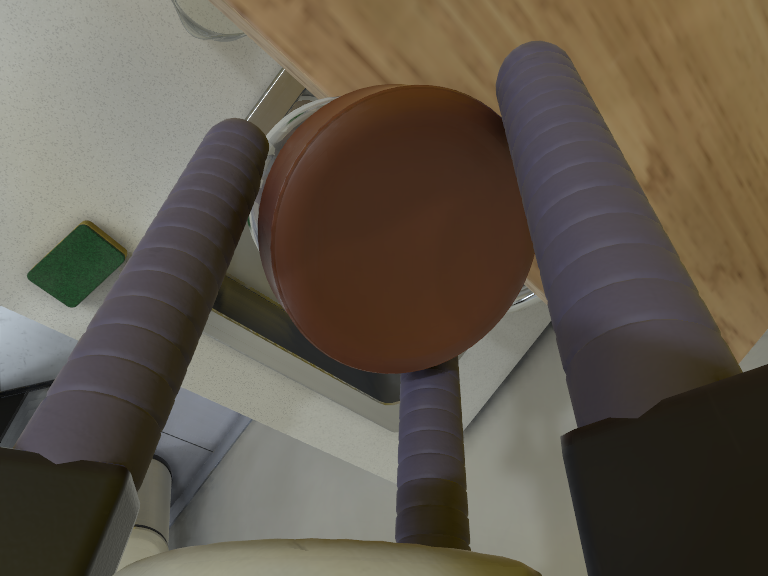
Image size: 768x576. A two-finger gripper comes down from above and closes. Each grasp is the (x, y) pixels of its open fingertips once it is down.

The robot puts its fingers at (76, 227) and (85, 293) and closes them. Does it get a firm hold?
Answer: No

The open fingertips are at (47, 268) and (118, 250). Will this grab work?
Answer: No

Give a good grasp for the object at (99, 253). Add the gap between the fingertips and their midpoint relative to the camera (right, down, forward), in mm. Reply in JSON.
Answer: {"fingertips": [[49, 238], [110, 283]], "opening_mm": 86, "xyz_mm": [-386, -34, 614]}

